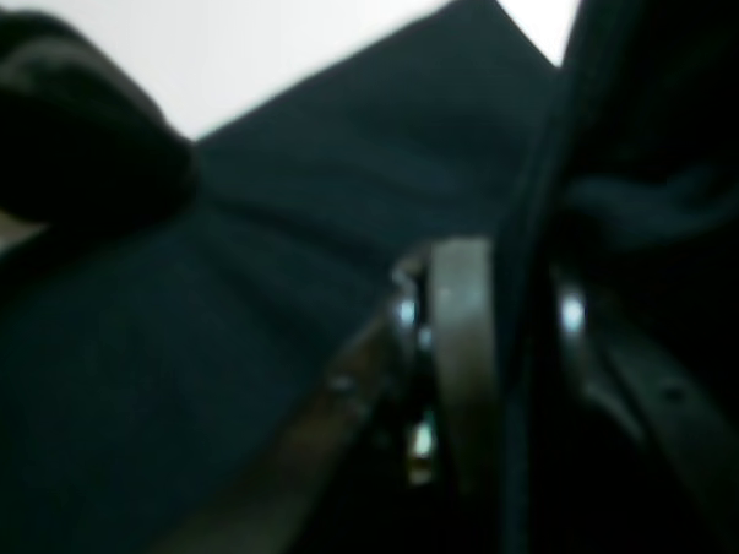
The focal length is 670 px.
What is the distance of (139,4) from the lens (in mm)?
245

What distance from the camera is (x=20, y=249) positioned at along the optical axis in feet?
0.684

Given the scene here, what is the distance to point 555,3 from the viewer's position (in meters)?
0.216

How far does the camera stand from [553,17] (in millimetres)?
214

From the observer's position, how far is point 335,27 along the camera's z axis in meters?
0.227

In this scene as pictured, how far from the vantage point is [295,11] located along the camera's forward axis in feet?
0.764

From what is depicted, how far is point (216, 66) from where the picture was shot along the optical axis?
22.8 centimetres

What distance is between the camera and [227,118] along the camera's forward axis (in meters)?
0.217

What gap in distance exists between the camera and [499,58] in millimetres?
206
